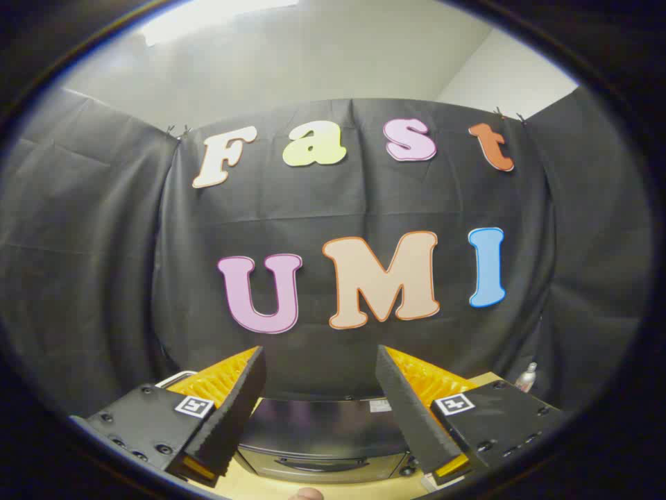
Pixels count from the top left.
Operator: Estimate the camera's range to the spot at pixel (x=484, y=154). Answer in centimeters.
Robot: Roughly 72.5 cm.
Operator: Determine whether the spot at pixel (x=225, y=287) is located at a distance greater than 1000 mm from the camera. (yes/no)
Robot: No.
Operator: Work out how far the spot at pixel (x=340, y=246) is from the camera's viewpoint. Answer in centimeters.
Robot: Roughly 68.9 cm.
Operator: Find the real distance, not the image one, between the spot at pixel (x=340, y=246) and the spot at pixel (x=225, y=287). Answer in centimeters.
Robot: Roughly 41.3 cm.
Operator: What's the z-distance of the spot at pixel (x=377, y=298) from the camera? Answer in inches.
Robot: Roughly 26.6 in.
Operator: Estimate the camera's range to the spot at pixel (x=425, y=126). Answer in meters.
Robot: Roughly 0.747 m.
